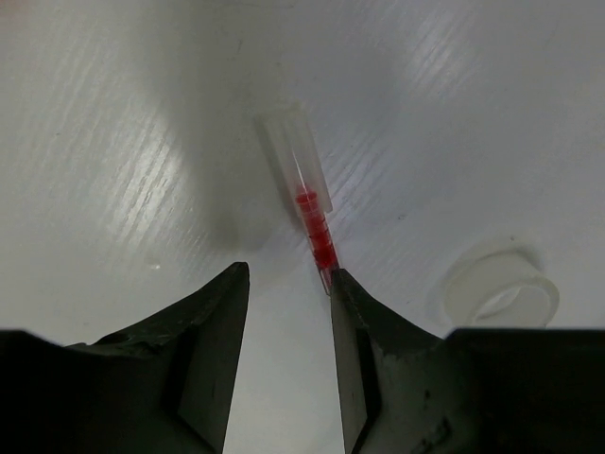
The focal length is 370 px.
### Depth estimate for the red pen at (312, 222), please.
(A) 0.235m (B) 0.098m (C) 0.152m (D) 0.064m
C

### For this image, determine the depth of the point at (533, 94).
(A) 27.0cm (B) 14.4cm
B

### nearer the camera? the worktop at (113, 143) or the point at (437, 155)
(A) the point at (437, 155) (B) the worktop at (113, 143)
B

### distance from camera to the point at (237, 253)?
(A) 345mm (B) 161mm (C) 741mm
B

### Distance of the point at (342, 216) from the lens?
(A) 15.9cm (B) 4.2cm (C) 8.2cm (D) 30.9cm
A

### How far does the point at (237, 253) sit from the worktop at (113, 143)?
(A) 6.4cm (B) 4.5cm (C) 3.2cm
A

